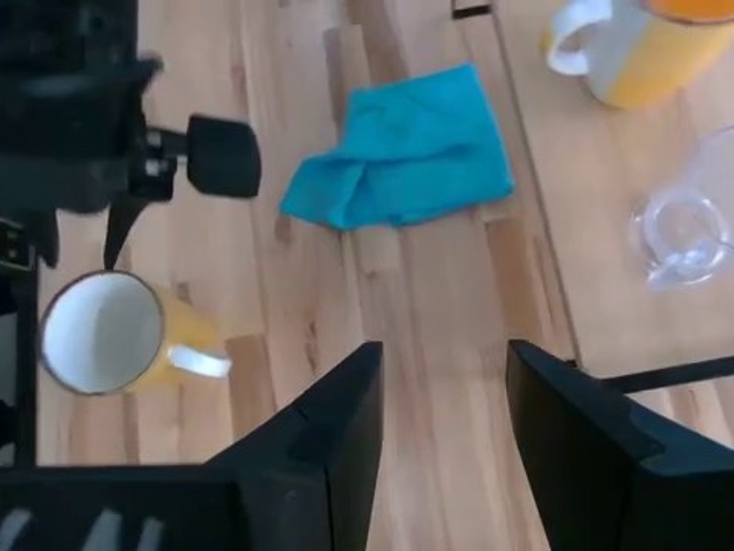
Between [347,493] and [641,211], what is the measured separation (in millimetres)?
329

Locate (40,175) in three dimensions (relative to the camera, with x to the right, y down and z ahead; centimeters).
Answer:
(-15.5, -4.8, 24.7)

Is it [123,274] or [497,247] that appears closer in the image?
[123,274]

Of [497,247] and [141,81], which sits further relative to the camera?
[497,247]

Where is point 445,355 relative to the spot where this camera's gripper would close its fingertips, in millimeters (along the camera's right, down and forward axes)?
(56, 57, 356)

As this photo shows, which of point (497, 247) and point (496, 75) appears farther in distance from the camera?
point (496, 75)

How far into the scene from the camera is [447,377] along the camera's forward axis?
1.506 ft

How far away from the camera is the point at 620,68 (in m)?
0.301

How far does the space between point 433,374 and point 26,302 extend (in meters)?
0.409

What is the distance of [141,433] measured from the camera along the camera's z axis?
1.557 ft

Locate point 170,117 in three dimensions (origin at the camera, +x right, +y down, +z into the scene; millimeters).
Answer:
(-212, -172, 552)

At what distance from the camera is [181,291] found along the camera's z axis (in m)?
0.504

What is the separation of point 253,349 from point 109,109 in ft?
0.944

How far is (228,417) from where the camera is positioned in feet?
1.544

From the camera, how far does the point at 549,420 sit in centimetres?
8.0

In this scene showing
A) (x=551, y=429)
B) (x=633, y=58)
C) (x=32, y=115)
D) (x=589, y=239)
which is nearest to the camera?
(x=551, y=429)

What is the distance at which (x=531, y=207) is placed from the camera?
0.488m

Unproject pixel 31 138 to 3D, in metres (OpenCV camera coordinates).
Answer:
(-0.151, -0.062, 0.234)

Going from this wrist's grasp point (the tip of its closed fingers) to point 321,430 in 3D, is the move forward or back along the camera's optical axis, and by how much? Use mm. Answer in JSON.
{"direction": "back", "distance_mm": 42}

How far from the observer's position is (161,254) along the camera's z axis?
515mm

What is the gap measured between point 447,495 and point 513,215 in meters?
0.272

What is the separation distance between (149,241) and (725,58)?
53.1cm

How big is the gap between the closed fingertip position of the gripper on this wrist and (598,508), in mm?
47

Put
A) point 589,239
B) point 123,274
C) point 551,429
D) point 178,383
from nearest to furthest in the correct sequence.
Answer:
point 551,429
point 589,239
point 123,274
point 178,383

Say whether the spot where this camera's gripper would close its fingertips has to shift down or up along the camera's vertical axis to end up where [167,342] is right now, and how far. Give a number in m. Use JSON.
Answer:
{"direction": "down", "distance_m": 0.029}

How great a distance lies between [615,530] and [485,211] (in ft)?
1.477

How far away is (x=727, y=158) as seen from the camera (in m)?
0.326
